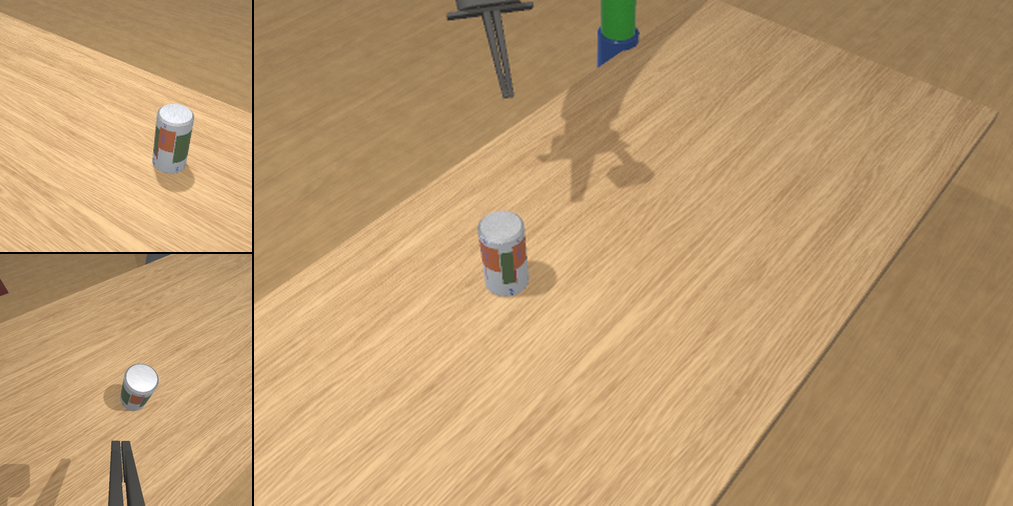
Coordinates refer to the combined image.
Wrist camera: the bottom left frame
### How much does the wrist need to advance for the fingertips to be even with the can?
16.2 cm

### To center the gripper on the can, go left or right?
right

